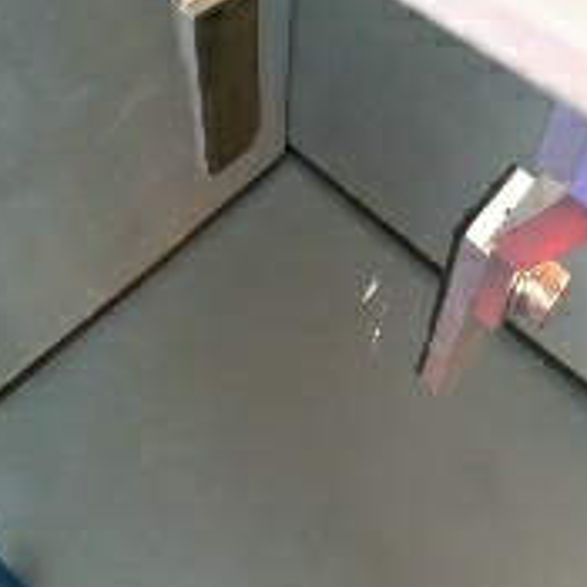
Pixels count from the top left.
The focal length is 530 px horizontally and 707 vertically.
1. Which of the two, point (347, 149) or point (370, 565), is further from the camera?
Point (347, 149)
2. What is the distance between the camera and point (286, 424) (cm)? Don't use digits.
Thirty centimetres
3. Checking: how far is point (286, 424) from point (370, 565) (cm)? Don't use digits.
Eight centimetres
